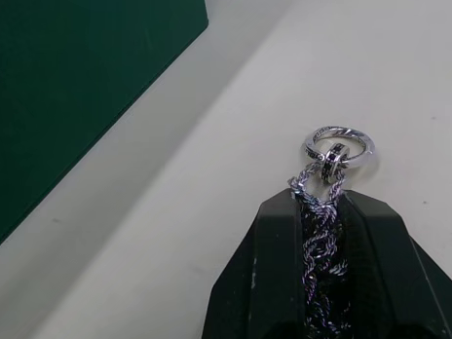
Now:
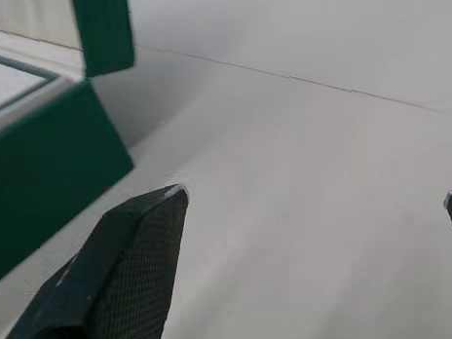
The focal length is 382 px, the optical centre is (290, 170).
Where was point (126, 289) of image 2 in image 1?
on the gripper
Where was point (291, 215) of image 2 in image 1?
[447, 62]
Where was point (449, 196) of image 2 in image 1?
on the gripper
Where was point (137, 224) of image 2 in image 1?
on the gripper
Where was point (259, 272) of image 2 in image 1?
[448, 125]
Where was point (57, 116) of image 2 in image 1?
out of view
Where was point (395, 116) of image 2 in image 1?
out of view
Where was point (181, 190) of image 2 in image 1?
on the gripper
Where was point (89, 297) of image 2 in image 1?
on the gripper
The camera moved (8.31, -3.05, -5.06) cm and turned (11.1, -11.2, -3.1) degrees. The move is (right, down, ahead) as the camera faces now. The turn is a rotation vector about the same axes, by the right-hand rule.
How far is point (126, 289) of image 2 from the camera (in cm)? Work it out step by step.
Same point in image 1: it moves with the camera, so can't triangulate
Depth by eye ≈ 6.4 cm
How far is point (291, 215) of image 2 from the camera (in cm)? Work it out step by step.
Same point in image 1: (447, 62)
Lens distortion: small
Corrected for the turn = (447, 62) rotated by (-11.1, 11.2, 3.1) degrees = (540, 143)
Shift in x = 540 − 291 = 249 px
Pixels from centre = 540 − 290 = 250 px
Depth = (focal length × move right − pixels from centre × move ahead) / shift = (382 × 8.31 − 250 × (-5.06)) / 249 = (3174.42 − (-1265)) / 249 = 4439.42 / 249 = 17.8 cm
